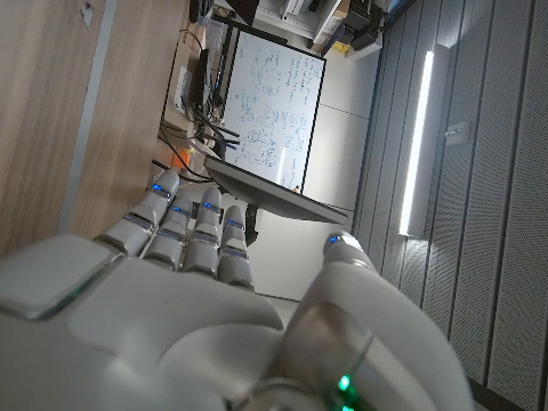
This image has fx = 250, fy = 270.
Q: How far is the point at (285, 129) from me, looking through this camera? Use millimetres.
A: 2071 millimetres.
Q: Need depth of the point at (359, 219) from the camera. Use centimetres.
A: 239.5 centimetres.
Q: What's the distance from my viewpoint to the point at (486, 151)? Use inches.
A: 57.3 inches.
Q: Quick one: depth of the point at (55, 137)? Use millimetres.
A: 176 millimetres.
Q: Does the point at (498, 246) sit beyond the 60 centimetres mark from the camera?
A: Yes.
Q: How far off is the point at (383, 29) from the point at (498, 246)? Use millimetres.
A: 1986 millimetres.
